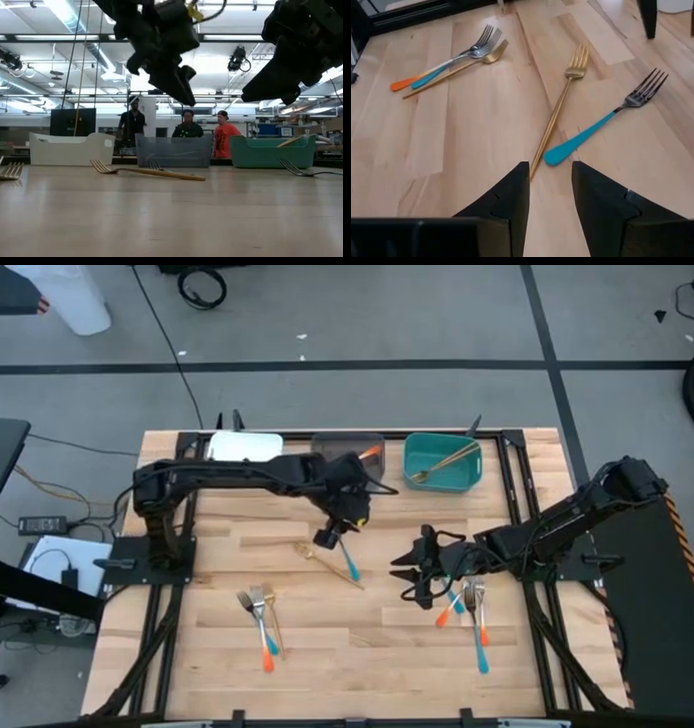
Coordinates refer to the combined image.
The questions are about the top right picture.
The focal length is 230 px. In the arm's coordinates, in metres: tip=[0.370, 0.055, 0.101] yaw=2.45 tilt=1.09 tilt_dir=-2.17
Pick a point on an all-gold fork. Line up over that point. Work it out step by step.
All-gold fork: pixel (560, 106)
Where the gripper would land: (568, 239)
Gap right in the image ~ 0.005 m, ignoring height (the point only appears left of the landing spot because of the viewpoint)
Gap up in the image ~ 0.149 m
Image right, in the arm's axes = (cos(yaw), sin(yaw)) = (cos(2.45), sin(2.45)) = (-0.770, 0.638)
Image up, in the arm's axes = (-sin(yaw), cos(yaw)) = (-0.638, -0.770)
Move = gap right * image right + gap up * image up = 0.005 * (-0.770, 0.638) + 0.149 * (-0.638, -0.770) = (-0.099, -0.112) m
New position = tip + move = (0.370, 0.055) + (-0.099, -0.112) = (0.271, -0.057) m
Distance to move = sqrt((-0.099)**2 + (-0.112)**2) = 0.149 m
Lined up before moving (within 0.02 m)? 0.149 >= 0.02, so no
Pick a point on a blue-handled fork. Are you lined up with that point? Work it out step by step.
Blue-handled fork: pixel (602, 122)
Where the gripper would land: (568, 239)
Gap right in the image ~ 0.049 m
Gap up in the image ~ 0.116 m
Image right, in the arm's axes = (cos(yaw), sin(yaw)) = (cos(2.45), sin(2.45)) = (-0.770, 0.638)
Image up, in the arm's axes = (-sin(yaw), cos(yaw)) = (-0.638, -0.770)
Move = gap right * image right + gap up * image up = 0.049 * (-0.770, 0.638) + 0.116 * (-0.638, -0.770) = (-0.112, -0.058) m
New position = tip + move = (0.370, 0.055) + (-0.112, -0.058) = (0.258, -0.003) m
Distance to move = sqrt((-0.112)**2 + (-0.058)**2) = 0.126 m
Lined up (within 0.02 m)? 0.126 >= 0.02, so no
